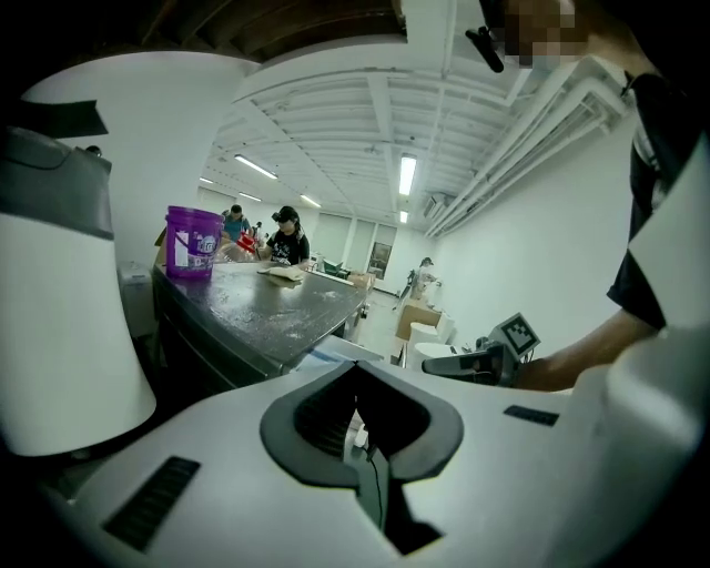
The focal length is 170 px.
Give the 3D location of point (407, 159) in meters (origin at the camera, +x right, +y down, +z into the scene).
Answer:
(0.645, -1.476, 1.689)

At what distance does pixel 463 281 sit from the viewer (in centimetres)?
263.7

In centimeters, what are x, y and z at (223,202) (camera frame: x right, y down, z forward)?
(-397.5, -244.8, 407.8)

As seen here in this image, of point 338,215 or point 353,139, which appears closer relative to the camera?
point 353,139

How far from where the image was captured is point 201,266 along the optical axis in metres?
0.354

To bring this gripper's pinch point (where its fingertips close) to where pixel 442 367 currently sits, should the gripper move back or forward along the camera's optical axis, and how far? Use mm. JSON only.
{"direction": "forward", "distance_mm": 101}

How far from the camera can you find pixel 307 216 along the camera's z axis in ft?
15.999

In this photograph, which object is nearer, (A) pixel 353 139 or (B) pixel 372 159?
(A) pixel 353 139

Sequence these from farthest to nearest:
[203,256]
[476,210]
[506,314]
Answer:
[476,210]
[506,314]
[203,256]

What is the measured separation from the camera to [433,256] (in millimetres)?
4286

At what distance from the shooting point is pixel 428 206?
11.049 feet

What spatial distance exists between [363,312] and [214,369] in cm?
49.3

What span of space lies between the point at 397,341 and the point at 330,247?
3246 millimetres

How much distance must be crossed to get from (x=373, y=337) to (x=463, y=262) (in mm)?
2187

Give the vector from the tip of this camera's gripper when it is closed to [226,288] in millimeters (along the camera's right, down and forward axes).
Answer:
(-316, -37, 241)

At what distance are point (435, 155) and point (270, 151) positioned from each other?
3028 millimetres

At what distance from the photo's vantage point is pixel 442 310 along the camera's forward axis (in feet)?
9.613

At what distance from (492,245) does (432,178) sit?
5.150ft

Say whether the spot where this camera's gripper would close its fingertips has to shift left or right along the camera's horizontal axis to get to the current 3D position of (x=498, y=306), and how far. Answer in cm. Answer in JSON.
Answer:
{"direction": "right", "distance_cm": 157.7}

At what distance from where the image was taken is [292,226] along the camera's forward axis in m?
1.525

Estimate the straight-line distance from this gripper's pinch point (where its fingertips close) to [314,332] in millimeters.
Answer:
201

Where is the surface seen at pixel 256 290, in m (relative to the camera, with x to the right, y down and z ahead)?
(-0.255, 0.020, 0.406)

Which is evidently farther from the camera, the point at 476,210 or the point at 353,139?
the point at 476,210

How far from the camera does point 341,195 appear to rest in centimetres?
442.3

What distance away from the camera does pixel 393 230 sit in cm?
446.8

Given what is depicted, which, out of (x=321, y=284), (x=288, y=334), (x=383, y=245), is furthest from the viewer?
(x=383, y=245)

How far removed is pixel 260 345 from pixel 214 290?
230mm
